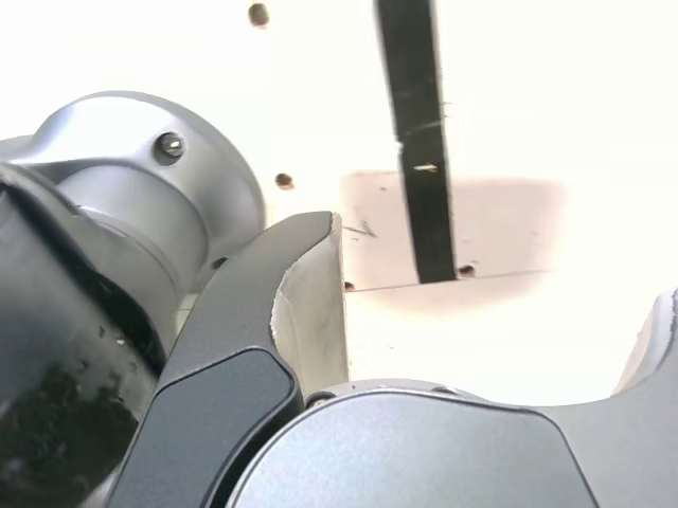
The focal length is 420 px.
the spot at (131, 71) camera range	6.4 inches
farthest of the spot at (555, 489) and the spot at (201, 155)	The spot at (201, 155)
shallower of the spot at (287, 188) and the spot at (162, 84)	The spot at (162, 84)
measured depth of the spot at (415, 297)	9.0 inches
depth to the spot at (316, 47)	6.0 inches
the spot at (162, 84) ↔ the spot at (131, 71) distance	0.5 inches
